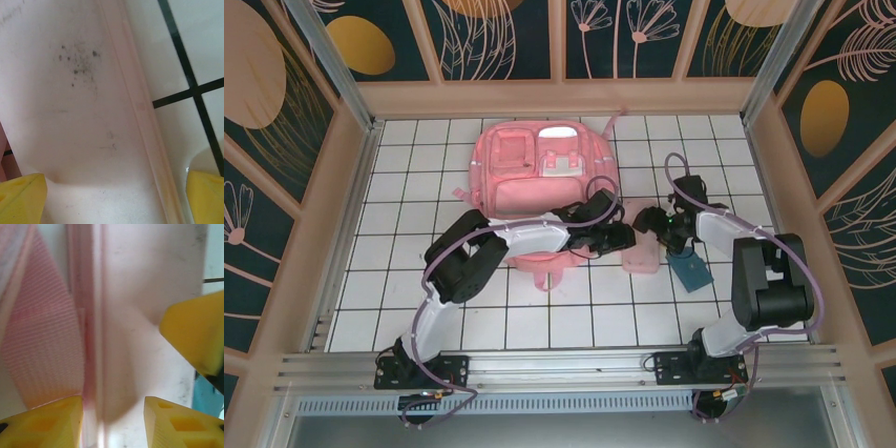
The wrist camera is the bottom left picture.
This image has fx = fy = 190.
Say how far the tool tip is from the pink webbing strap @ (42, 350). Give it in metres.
0.045
